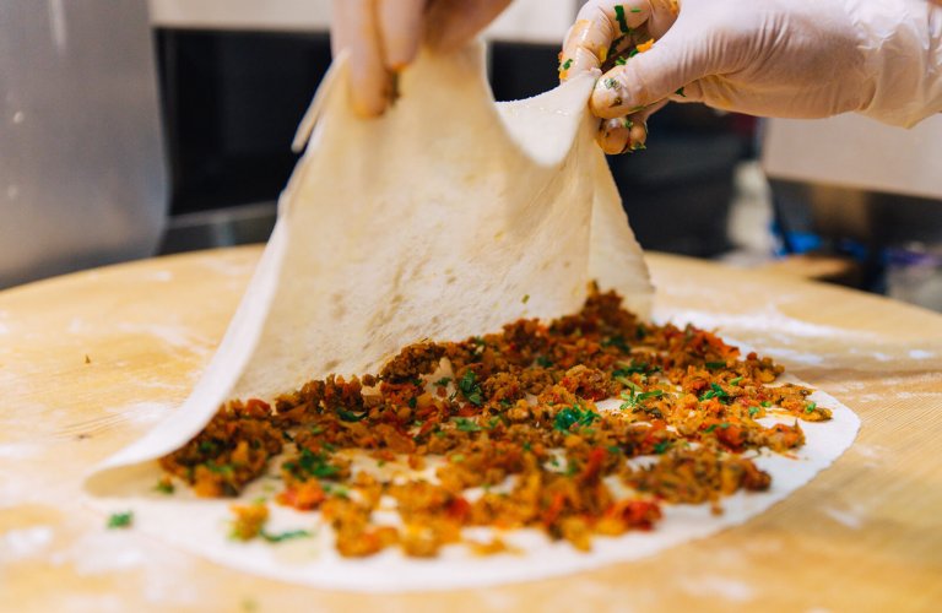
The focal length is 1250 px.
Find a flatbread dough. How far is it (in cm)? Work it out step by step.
Location: (411, 281)
Opposite edges: (166, 538), (595, 121)
Size in the image = √((595 − 166)² + (538 − 121)²) = 598 px
Real size ≈ 29.0 cm
Distance from the camera = focal length × real size ÷ size in the image = 1250 × 29.0 ÷ 598 = 60.6 cm
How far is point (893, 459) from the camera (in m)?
0.598
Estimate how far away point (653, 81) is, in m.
0.679
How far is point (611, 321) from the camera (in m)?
0.767
